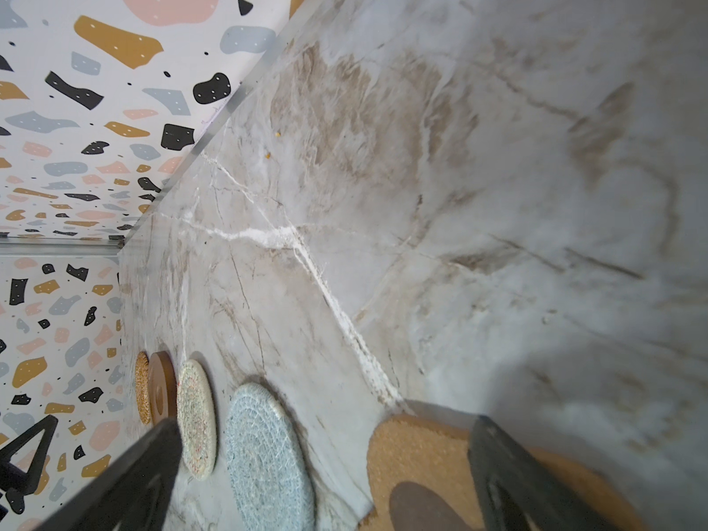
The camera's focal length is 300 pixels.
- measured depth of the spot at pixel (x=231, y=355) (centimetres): 24
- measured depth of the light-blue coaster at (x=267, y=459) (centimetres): 19
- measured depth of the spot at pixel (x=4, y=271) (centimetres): 56
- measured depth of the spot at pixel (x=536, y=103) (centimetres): 10
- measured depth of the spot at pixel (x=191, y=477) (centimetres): 31
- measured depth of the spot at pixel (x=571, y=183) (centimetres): 9
